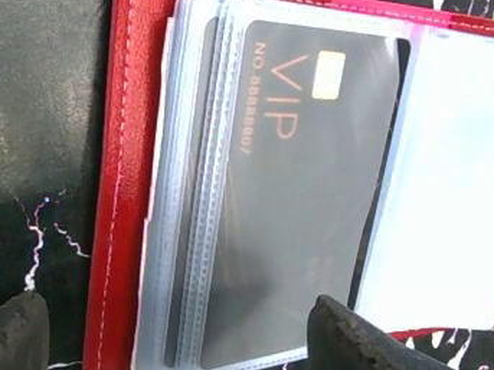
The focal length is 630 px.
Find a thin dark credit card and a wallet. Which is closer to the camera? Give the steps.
Thin dark credit card: at (320, 78), depth ≈ 14.6 cm
Wallet: at (414, 128), depth ≈ 17.1 cm
Comparison: 14.6 < 17.1
Closer: thin dark credit card
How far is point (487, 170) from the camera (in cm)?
19.0
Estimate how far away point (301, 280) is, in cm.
16.5
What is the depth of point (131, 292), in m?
0.154
